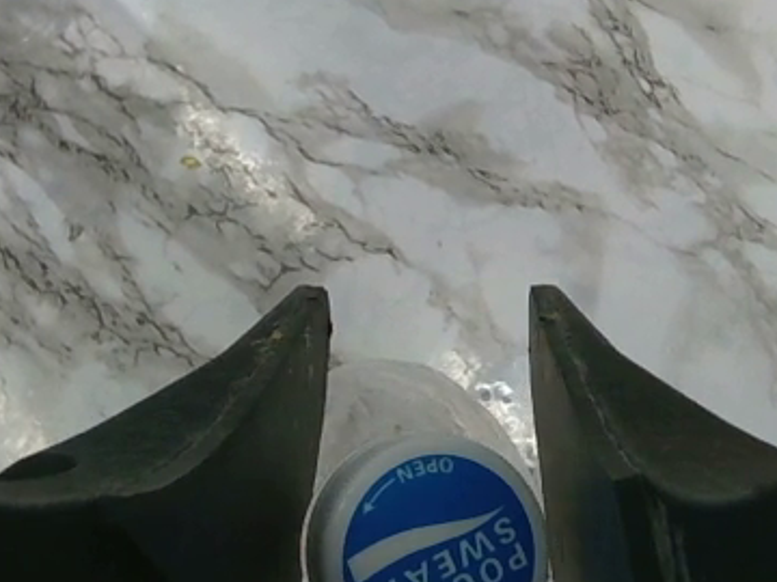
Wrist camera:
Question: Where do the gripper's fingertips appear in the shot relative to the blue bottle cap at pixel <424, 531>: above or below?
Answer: above

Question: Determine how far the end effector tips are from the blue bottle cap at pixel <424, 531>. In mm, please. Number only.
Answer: 41

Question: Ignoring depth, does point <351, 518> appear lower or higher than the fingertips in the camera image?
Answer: lower

